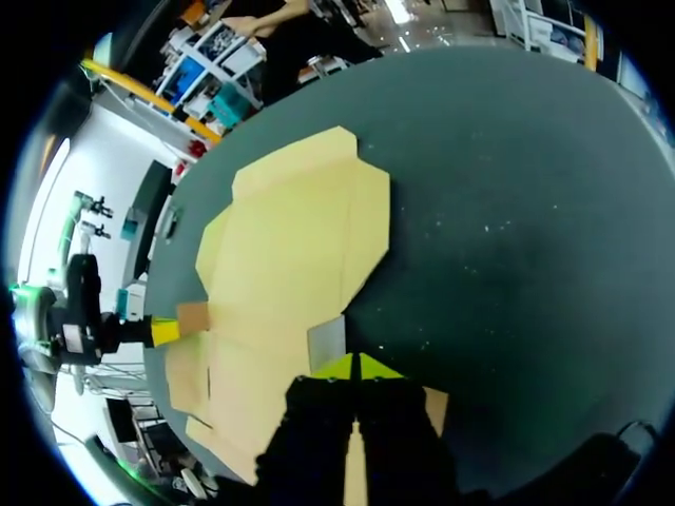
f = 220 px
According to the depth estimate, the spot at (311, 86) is 28 centimetres from the camera.
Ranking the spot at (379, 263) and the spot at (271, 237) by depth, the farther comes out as the spot at (271, 237).
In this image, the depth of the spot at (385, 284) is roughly 15 centimetres.
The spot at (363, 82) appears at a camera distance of 22 centimetres.
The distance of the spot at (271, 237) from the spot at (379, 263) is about 11 centimetres.
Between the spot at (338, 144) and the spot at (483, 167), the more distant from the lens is the spot at (338, 144).
